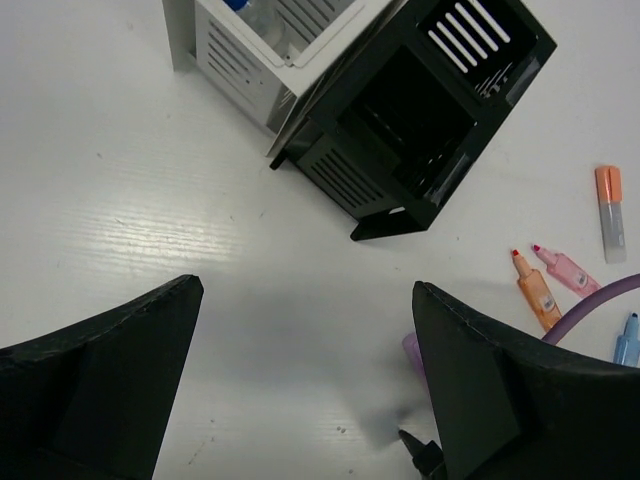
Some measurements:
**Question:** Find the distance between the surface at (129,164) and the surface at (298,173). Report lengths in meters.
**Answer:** 0.144 m

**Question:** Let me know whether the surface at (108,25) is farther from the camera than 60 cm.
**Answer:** no

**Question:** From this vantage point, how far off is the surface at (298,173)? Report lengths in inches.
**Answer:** 14.4 in

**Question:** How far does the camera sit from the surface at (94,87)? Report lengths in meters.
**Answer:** 0.319 m

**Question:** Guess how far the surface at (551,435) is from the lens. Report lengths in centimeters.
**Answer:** 6.2 cm

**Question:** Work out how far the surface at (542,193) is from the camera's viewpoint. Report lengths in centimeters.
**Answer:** 44.8 cm

